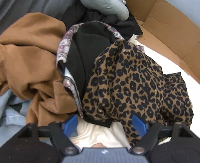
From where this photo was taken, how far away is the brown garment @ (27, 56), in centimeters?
17 cm
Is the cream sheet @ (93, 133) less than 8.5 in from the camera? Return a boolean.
False
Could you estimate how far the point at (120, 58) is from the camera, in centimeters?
28 cm
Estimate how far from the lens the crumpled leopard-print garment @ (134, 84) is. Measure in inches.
11 in
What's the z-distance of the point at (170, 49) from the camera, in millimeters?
539 mm
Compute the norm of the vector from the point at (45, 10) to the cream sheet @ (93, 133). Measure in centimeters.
41 cm
